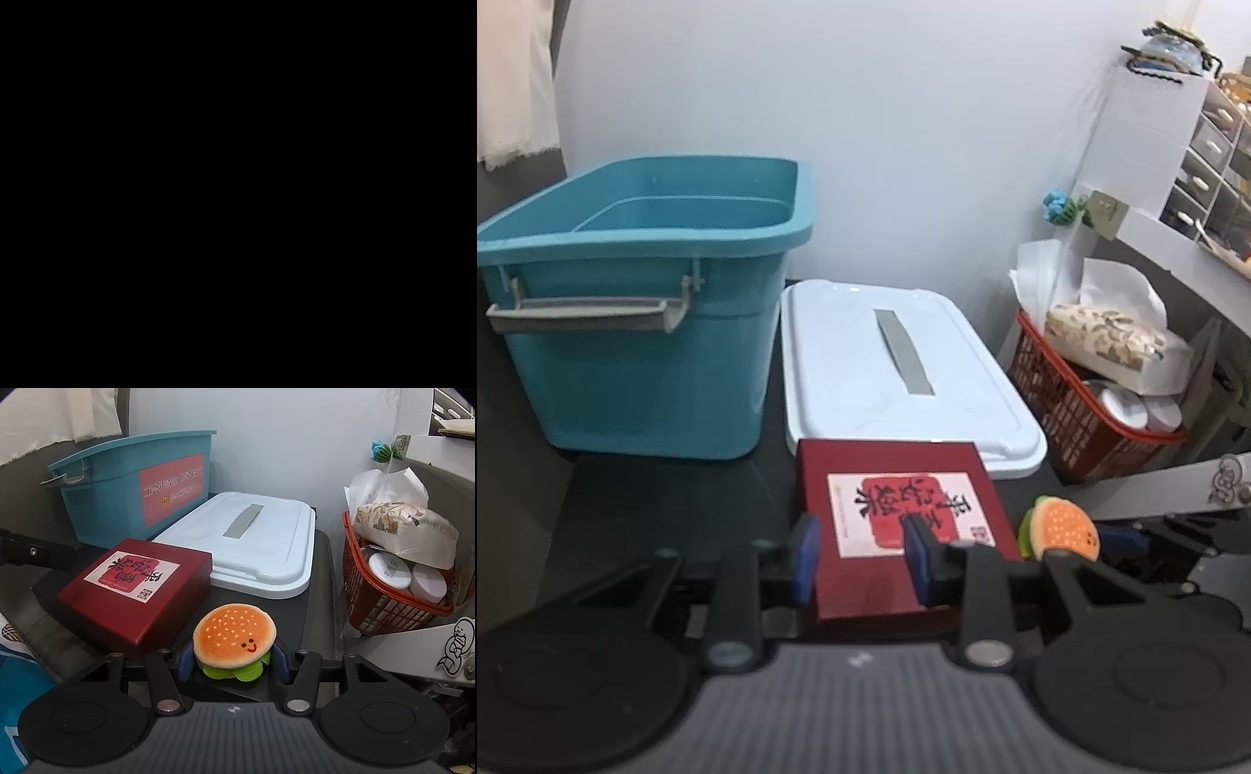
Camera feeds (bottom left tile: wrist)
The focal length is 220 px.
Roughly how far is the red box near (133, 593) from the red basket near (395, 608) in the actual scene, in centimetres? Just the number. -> 24.1
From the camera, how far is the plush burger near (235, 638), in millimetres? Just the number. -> 126
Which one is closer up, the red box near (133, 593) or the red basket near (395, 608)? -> red box
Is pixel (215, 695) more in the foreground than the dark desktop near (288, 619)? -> Yep.
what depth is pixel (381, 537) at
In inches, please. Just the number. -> 7.3
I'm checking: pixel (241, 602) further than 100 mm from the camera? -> Yep.
